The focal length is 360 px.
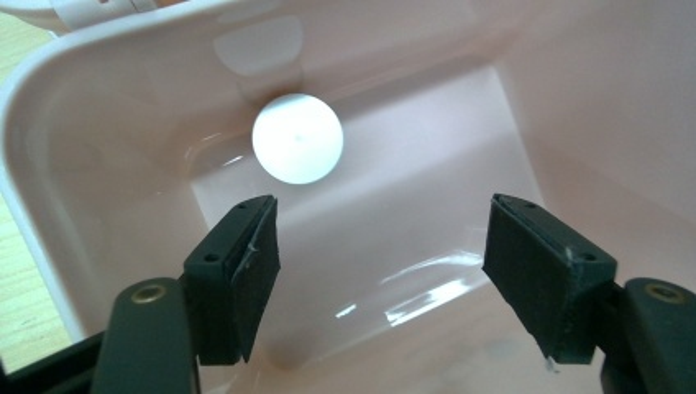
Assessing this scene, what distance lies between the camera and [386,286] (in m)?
0.223

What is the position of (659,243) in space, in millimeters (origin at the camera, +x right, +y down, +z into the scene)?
(152, 23, 173)

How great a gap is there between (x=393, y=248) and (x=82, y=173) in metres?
0.165

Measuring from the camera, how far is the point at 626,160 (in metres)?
0.178

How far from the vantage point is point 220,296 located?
6.9 centimetres

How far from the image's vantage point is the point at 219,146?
20.4 cm

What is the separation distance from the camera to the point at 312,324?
0.216m

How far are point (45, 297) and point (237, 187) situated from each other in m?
0.117

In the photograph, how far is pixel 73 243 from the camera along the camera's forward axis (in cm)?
8.9

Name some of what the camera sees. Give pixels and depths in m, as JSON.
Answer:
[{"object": "round white cap", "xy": [297, 138], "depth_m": 0.159}]

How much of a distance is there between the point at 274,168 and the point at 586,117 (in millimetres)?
168

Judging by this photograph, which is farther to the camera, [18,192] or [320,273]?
[320,273]

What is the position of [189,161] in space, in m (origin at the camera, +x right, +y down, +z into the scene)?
(-0.090, -0.020, 0.202)

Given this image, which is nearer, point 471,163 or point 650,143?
point 650,143

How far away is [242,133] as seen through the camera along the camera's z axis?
20.6 cm

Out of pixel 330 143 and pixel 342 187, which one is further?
pixel 342 187

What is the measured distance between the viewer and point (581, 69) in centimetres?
18.5

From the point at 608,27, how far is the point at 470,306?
0.170 meters
